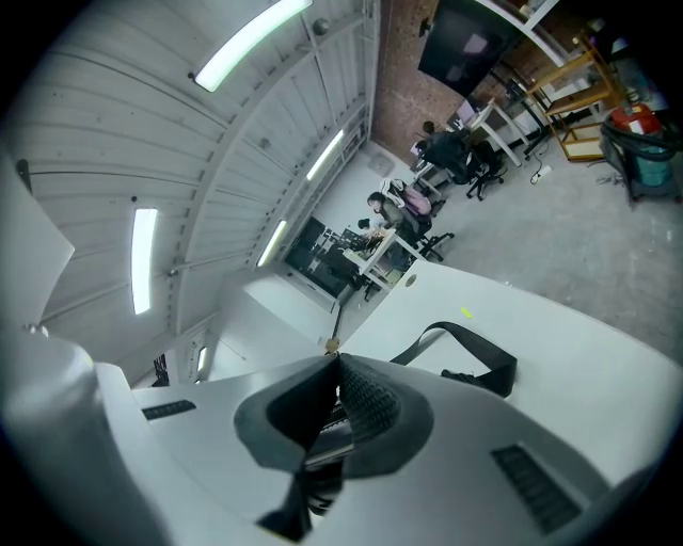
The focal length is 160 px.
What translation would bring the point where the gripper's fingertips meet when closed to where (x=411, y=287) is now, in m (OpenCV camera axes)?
(0.237, -0.021, 0.408)

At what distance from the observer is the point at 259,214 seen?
2.643 meters

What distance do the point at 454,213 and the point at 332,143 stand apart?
2.339 metres

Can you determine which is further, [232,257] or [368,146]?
[368,146]

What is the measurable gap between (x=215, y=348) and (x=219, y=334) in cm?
53.5

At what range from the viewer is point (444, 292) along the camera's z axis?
0.340 m

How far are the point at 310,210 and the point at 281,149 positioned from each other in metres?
1.995

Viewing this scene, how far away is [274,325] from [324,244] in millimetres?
2412

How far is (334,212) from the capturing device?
392.7 centimetres

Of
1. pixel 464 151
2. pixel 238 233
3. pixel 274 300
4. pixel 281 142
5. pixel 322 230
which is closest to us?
pixel 464 151

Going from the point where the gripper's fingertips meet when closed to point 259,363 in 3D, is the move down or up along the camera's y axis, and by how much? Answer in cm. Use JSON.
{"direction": "down", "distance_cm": 182.2}

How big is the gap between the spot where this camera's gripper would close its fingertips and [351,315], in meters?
3.391

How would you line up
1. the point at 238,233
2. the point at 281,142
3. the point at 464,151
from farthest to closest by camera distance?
the point at 238,233 > the point at 281,142 > the point at 464,151

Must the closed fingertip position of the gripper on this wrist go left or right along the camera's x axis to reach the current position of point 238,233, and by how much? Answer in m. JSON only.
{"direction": "left", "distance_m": 1.796}

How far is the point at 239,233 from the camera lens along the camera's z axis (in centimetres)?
246.6

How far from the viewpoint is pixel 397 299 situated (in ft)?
1.821

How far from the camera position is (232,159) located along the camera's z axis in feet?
4.497

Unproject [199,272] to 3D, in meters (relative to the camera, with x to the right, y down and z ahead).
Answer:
(-2.249, -0.087, 2.015)

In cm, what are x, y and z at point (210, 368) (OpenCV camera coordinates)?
(-361.7, 247.8, 330.5)

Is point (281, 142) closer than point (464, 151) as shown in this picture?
No

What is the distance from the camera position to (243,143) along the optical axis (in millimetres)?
1335

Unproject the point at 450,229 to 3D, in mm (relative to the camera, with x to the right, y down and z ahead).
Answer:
(1448, -649, 1873)

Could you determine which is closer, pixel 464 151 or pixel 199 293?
pixel 464 151

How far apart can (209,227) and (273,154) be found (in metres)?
1.370

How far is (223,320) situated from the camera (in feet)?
9.626

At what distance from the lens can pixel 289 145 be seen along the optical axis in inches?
77.91

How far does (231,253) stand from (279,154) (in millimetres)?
1891
